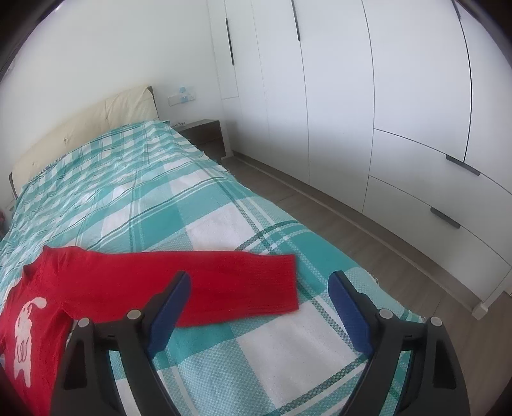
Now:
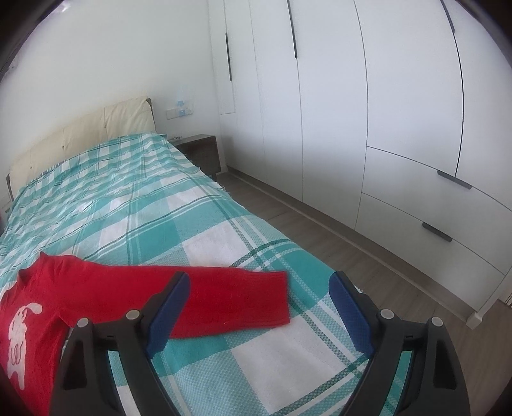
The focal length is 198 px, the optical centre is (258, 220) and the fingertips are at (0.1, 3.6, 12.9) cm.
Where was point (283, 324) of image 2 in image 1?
[292, 311]
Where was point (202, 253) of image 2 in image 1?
[206, 237]
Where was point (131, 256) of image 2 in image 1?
[134, 243]
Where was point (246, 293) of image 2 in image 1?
[252, 278]
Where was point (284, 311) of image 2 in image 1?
[292, 297]
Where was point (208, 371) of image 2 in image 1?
[212, 362]
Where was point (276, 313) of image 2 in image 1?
[284, 299]
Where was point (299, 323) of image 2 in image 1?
[308, 309]
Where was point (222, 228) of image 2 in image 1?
[227, 210]
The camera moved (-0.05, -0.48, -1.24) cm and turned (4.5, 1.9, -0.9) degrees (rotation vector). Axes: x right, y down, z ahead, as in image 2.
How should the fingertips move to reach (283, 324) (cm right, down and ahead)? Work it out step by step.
Match in image 1: (292, 311)
Lens distortion: too large to triangulate
Depth ≈ 17.9 cm
Right of the camera ≈ 2.6 cm
Down from the camera ≈ 10.6 cm
From the fingertips = (right, down, depth) - fingertips = (2.6, 10.6, 17.9) - (0.1, 3.6, 12.9) = (2.5, 7.0, 5.0) cm
If I closed now, would that point be between the fingertips? no
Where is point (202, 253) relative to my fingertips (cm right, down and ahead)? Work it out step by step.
Match in image 1: (206, 237)
Lens distortion: small
Without the rotation = (206, 237) rotated by (-4.5, -1.9, 0.9) degrees = (198, 252)
Shift in x = 198 - 202 = -4 px, too small to triangulate
Depth ≈ 26.4 cm
Right of the camera ≈ -7.7 cm
Down from the camera ≈ 4.7 cm
From the fingertips = (right, down, depth) - fingertips = (-7.7, 4.7, 26.4) - (0.1, 3.6, 12.9) = (-7.8, 1.1, 13.5) cm
If I closed now, would that point be between the fingertips? no
